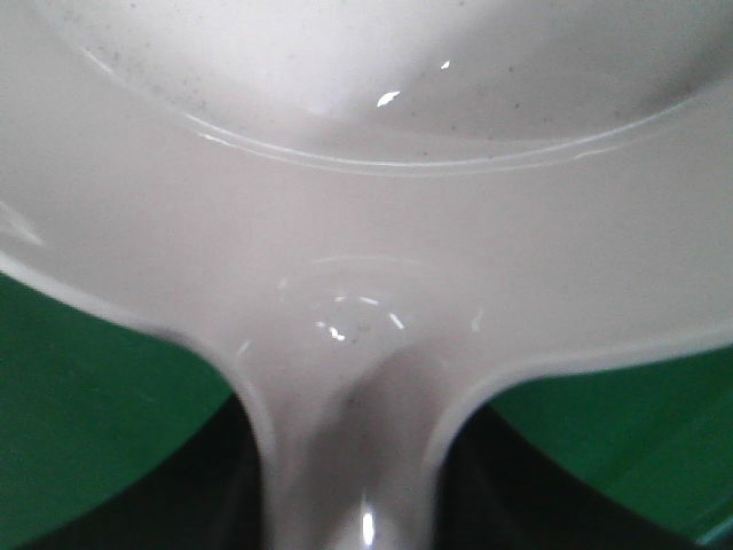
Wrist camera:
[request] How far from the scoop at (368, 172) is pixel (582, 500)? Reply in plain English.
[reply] The distance is about 8.2 centimetres.
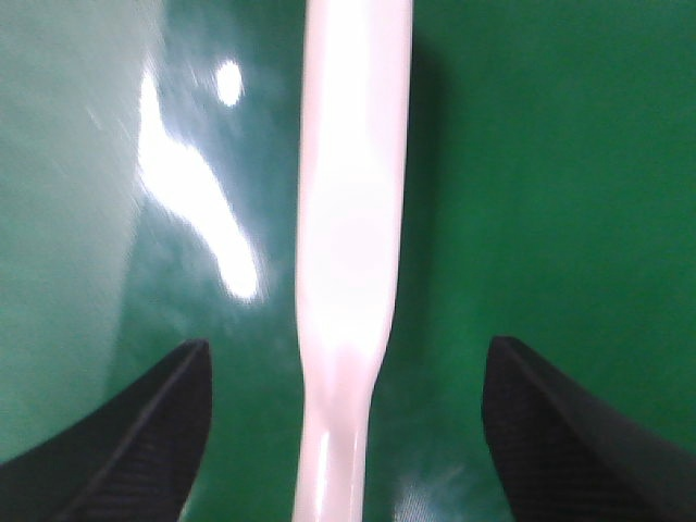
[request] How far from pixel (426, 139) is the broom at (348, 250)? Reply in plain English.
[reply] The distance is about 8.3 centimetres.
